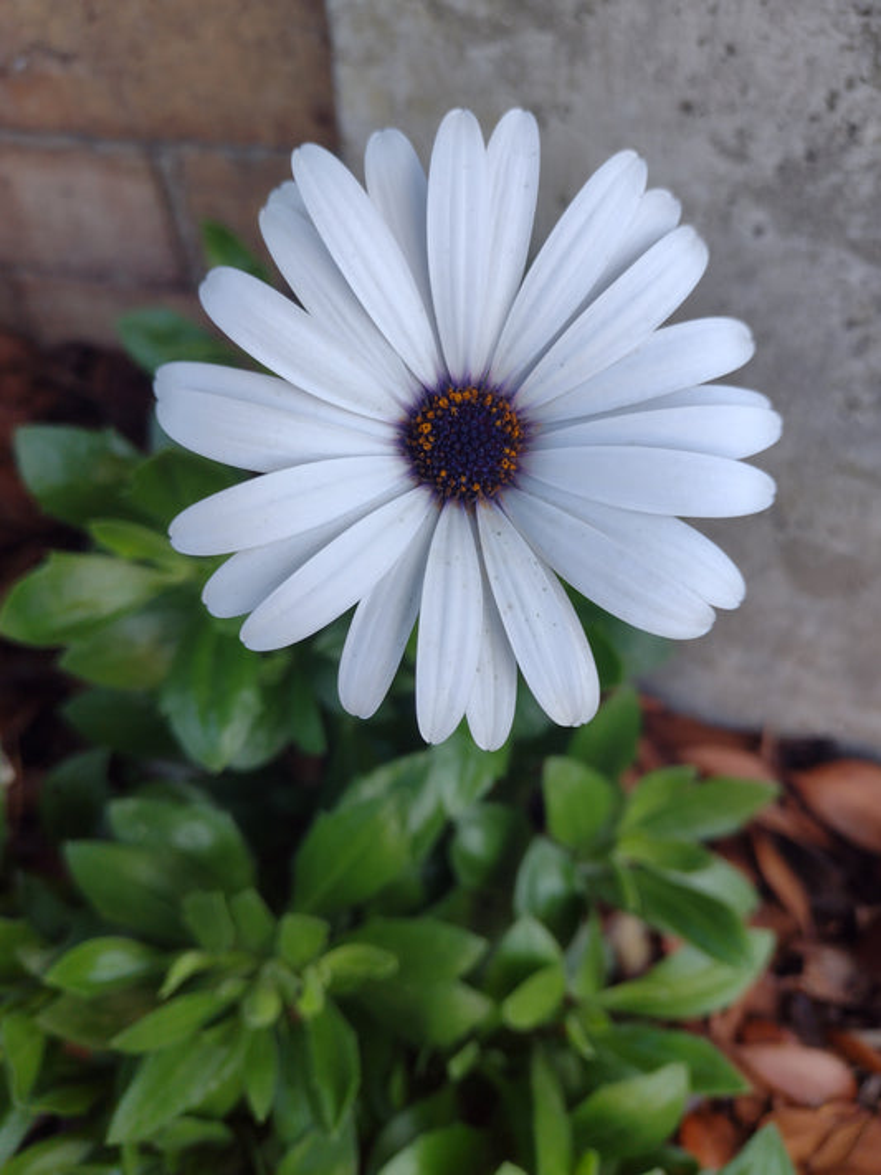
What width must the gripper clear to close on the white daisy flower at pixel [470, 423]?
It's about 7 centimetres across.
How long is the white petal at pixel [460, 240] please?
Probably 3 centimetres.
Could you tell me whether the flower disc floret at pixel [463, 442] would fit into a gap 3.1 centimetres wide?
Yes
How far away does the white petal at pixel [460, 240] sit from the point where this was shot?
18 centimetres from the camera.
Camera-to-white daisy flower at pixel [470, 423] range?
19 centimetres, roughly.
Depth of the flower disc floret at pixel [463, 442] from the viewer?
Roughly 19 centimetres.
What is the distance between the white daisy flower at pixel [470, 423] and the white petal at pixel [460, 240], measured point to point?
My estimate is 2 centimetres.
